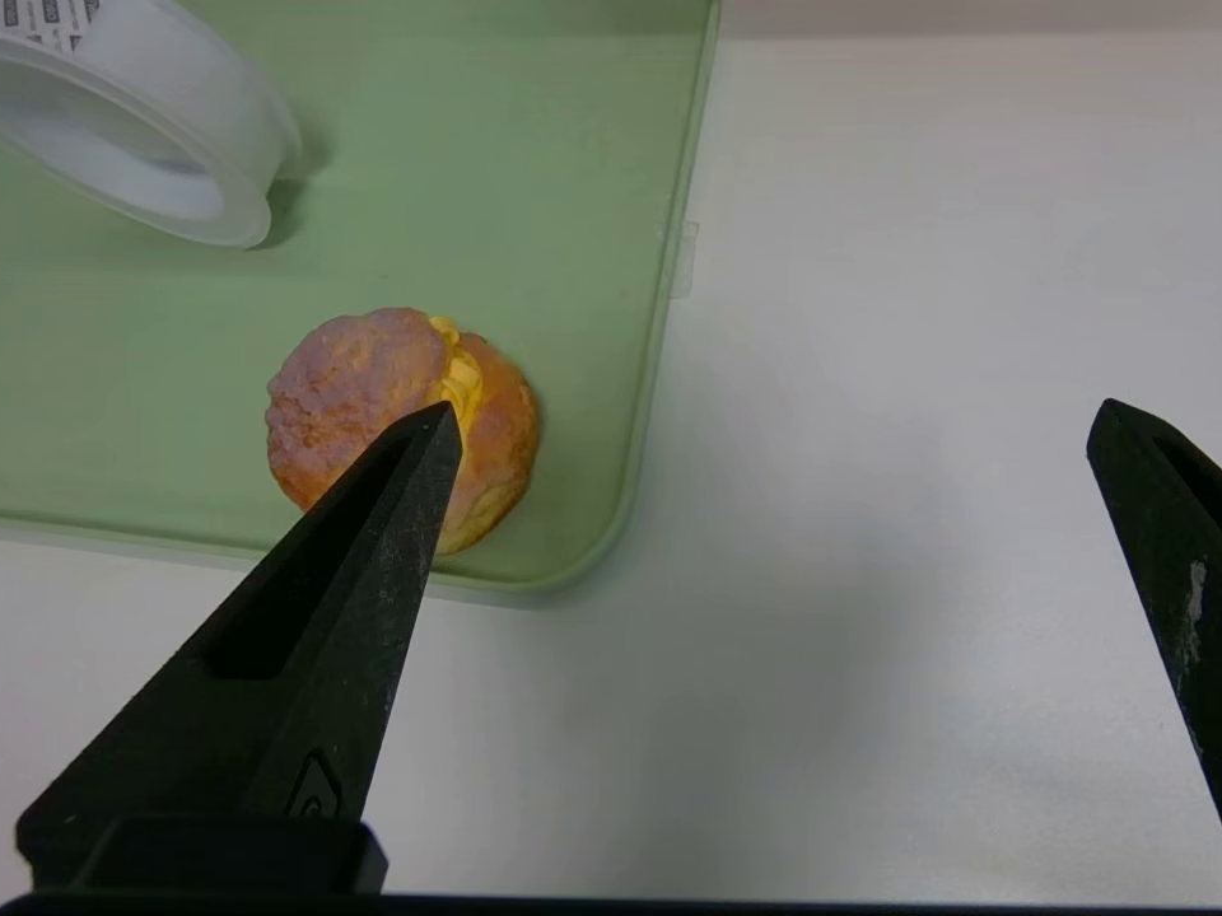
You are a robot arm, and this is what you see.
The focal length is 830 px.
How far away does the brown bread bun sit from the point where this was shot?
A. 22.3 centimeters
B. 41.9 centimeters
A
